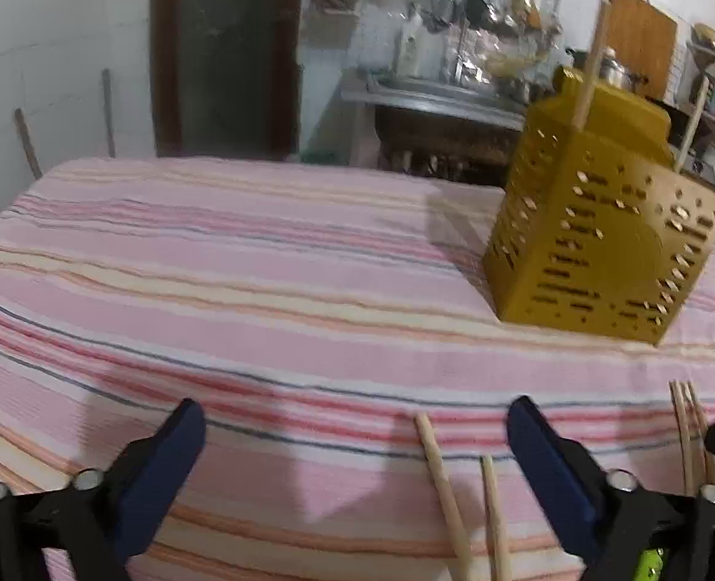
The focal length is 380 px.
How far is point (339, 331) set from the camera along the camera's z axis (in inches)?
8.15

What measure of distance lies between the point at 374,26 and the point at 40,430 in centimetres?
148.6

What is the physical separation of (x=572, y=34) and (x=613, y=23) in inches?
9.59

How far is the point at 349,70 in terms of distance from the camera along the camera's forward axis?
1267 mm

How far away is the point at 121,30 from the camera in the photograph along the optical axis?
1.082m

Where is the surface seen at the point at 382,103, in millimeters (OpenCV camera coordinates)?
(59, -447, 831)

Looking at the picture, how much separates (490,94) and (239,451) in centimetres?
140.6

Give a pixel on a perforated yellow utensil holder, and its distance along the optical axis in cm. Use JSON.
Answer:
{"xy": [599, 238], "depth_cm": 19.0}

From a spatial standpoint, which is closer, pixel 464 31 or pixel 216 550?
pixel 216 550

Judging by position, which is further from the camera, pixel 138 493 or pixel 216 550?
pixel 216 550

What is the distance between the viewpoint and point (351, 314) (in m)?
0.219

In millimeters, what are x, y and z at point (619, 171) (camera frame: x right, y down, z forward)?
(144, -66, 165)

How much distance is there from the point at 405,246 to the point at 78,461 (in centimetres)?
25.2

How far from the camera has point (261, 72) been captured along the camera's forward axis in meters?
1.287

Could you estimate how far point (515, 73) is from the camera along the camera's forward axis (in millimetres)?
1208

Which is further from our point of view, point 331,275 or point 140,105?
point 140,105

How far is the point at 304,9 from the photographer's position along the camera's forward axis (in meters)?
1.114

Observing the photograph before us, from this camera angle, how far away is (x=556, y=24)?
1.046m
